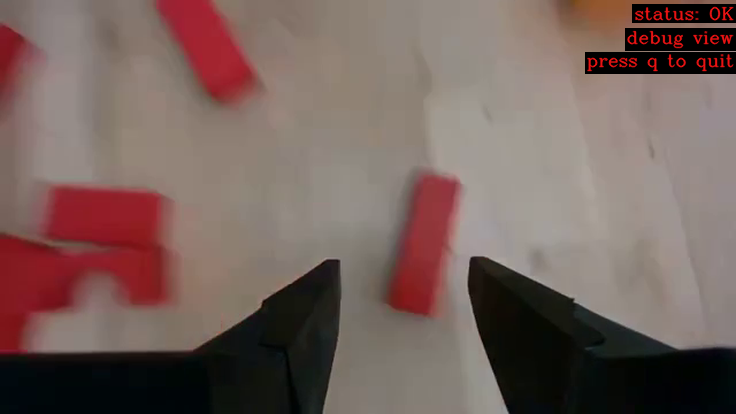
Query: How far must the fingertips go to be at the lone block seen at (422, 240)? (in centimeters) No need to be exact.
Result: Right now, the lone block seen at (422, 240) is 9 cm from the gripper tips.
